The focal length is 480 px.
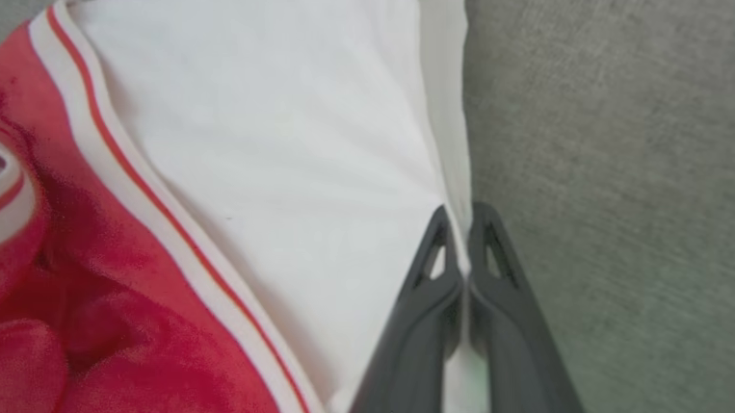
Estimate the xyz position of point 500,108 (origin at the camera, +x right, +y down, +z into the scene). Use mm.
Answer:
(35, -26, 119)

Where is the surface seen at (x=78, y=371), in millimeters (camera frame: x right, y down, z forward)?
(-84, 48, 154)

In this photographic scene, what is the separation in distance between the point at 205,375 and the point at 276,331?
25 millimetres

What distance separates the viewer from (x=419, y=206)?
0.12 metres

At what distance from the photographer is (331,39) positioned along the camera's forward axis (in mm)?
129

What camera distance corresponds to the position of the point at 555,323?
113mm

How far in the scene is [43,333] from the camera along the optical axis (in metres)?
0.15

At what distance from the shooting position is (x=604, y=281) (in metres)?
0.11

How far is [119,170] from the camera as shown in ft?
0.49

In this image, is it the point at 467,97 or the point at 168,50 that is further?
the point at 168,50

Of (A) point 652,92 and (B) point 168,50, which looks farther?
(B) point 168,50

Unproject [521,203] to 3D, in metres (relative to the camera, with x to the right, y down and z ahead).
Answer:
(0.039, -0.001, 0.117)

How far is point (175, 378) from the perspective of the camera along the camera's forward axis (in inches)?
5.61

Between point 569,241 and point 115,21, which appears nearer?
point 569,241

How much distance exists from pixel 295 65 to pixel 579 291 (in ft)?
0.32

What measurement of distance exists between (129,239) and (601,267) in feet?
0.43

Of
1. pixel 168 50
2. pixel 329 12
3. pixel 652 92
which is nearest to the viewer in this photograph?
pixel 652 92

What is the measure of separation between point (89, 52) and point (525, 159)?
0.14 metres

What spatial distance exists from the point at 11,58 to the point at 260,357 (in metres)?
0.13

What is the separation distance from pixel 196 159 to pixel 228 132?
0.041 ft

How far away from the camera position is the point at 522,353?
0.07m

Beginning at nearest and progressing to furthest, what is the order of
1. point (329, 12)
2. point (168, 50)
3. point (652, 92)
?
point (652, 92), point (329, 12), point (168, 50)

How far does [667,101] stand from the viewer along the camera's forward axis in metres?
0.10
